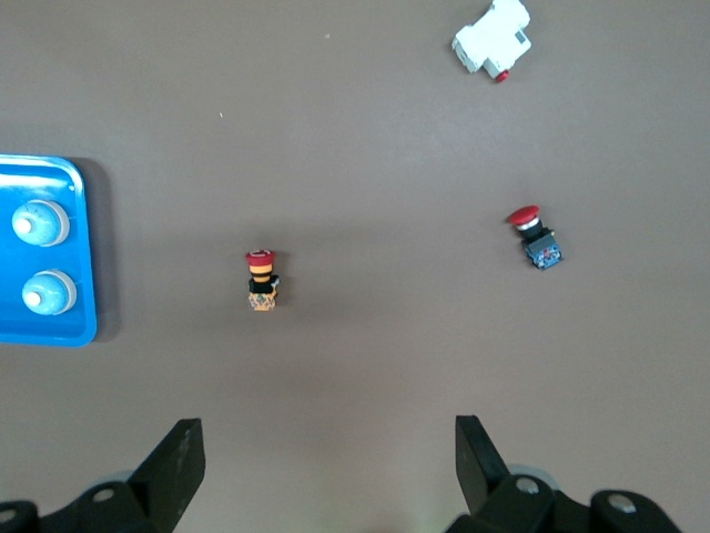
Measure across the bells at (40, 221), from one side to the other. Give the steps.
Real span ~ 6.1 cm
Edge pixels: (40, 200), (40, 245)
Span in pixels = 245 - 200 = 45 px
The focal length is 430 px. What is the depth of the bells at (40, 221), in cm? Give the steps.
Depth = focal length * real span / span in pixels = 430 * 6.1 / 45 = 58.3 cm
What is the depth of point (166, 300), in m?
0.615
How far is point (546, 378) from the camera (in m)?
0.603
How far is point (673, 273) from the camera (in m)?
0.560
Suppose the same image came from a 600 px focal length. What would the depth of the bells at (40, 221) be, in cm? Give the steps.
Depth = focal length * real span / span in pixels = 600 * 6.1 / 45 = 81.3 cm
